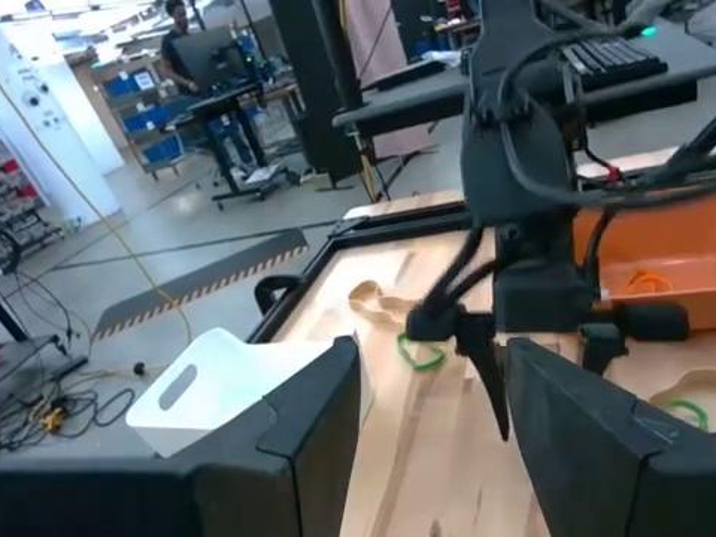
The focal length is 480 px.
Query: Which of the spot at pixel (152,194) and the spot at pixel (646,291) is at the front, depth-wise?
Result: spot at pixel (646,291)
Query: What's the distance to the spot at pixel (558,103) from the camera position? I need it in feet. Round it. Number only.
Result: 1
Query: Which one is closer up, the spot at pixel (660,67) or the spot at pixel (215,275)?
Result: spot at pixel (660,67)
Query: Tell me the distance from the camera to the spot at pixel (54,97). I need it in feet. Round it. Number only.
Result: 16
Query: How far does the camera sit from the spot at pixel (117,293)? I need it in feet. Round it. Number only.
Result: 12
